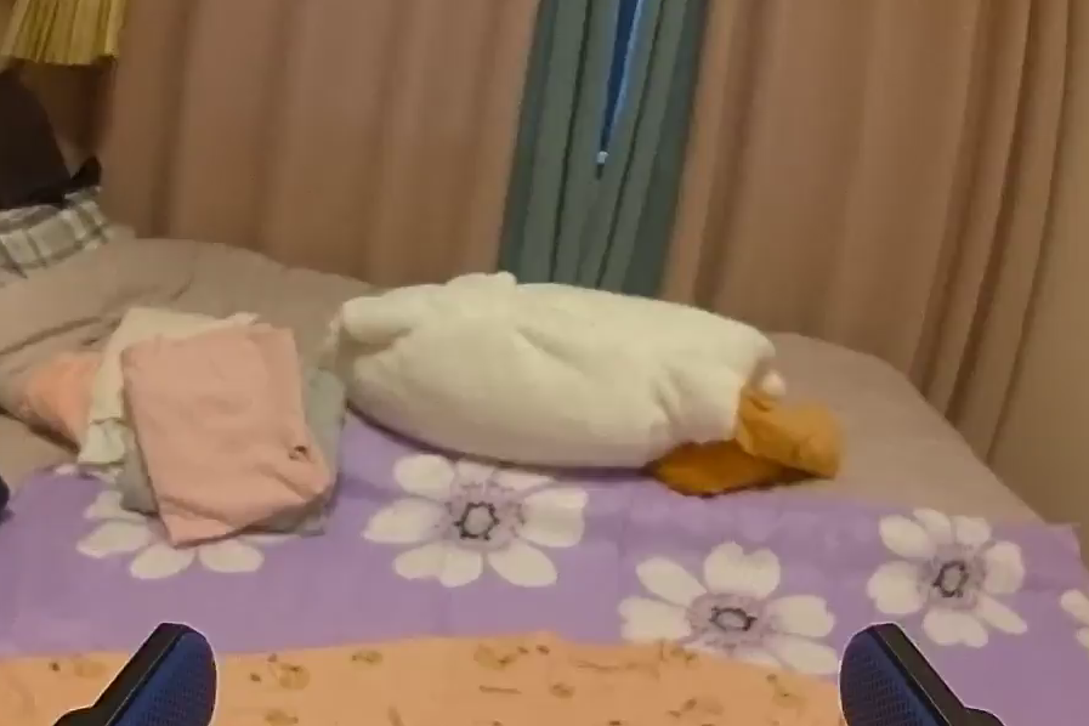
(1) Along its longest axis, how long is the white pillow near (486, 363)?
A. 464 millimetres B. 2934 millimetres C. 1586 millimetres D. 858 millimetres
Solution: A.
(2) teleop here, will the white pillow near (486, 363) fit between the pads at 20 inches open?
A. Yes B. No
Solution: A.
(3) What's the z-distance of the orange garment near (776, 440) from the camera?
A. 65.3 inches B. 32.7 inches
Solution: B.
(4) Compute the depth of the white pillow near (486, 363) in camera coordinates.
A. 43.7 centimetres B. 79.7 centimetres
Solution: B.
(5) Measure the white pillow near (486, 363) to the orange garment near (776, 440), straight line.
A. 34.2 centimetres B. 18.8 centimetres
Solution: A.
